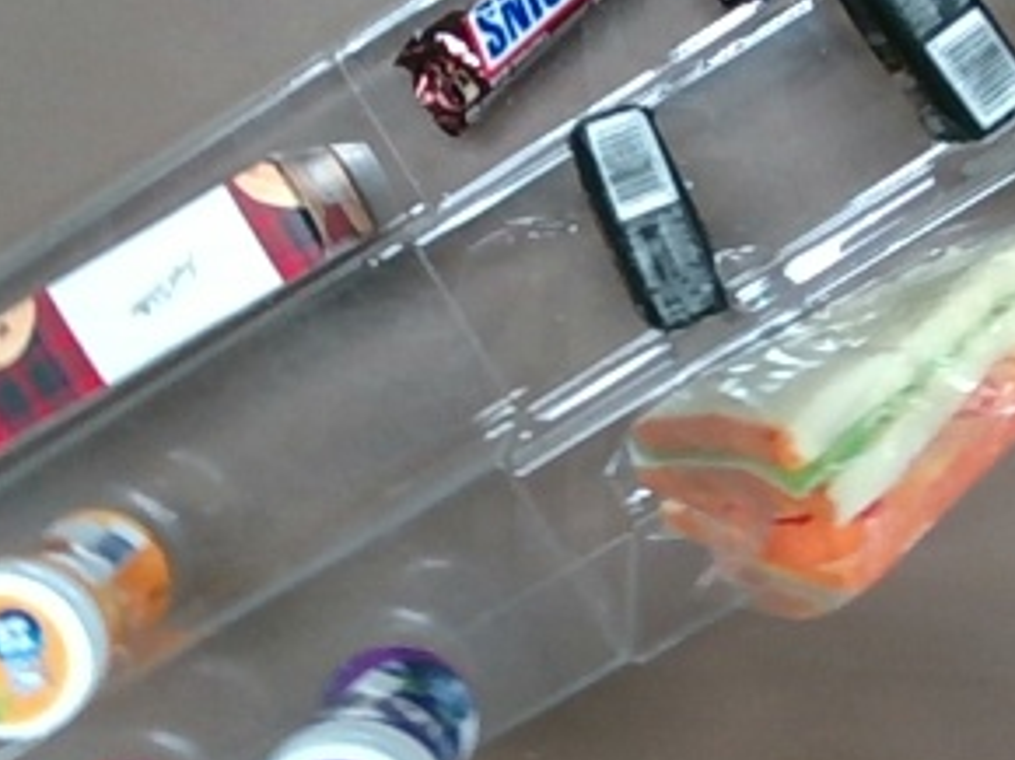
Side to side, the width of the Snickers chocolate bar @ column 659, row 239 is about 2.7cm.
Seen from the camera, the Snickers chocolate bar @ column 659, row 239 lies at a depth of 42.4cm.
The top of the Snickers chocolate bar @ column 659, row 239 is 14.4cm above the work surface.
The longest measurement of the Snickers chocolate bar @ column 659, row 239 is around 7.0cm.
